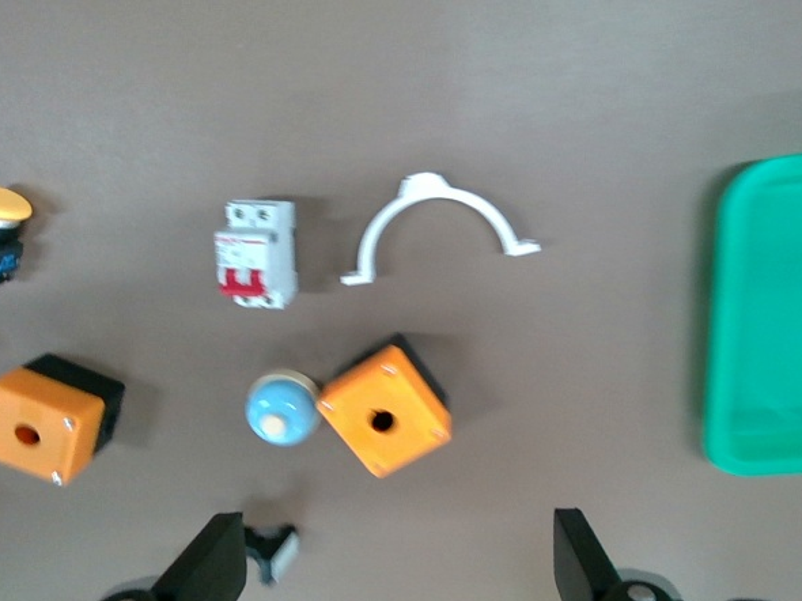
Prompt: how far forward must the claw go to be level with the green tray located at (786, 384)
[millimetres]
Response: 280 mm from the fingertips.

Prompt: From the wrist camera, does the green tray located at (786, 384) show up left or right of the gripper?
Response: right

